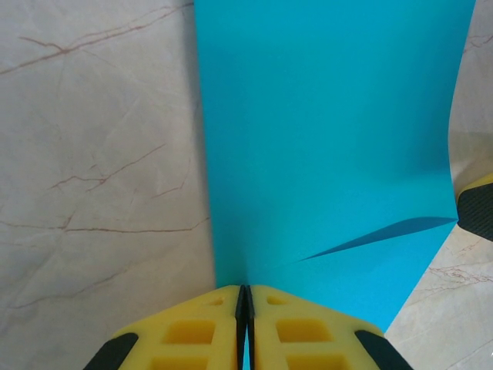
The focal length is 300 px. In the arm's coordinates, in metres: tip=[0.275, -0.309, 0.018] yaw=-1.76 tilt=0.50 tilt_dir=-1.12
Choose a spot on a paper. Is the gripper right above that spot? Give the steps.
Paper: pixel (323, 139)
Spot straight below the gripper: (243, 299)
Error right in the image ~ 0.026 m
Error up in the image ~ 0.049 m
Image right, in the arm's axes = (cos(yaw), sin(yaw)) = (cos(-1.76), sin(-1.76)) = (-0.188, -0.982)
Image up, in the arm's axes = (-sin(yaw), cos(yaw)) = (0.982, -0.188)
Move = error right * image right + error up * image up = 0.026 * (-0.188, -0.982) + 0.049 * (0.982, -0.188) = (0.043, -0.035) m
Target = tip + move = (0.275, -0.309) + (0.043, -0.035) = (0.318, -0.344) m
Length of the move = sqrt(0.043**2 + (-0.035)**2) = 0.055 m
Lined up (within 0.02 m)? 0.055 >= 0.02, so no
